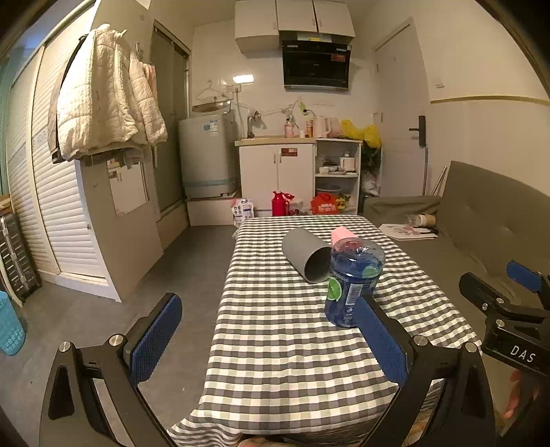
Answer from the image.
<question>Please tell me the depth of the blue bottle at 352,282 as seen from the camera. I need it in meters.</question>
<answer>Approximately 0.227 metres.</answer>
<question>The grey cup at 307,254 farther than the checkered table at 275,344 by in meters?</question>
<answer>Approximately 0.091 metres.</answer>
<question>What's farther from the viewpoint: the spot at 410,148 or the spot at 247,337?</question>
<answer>The spot at 410,148.</answer>
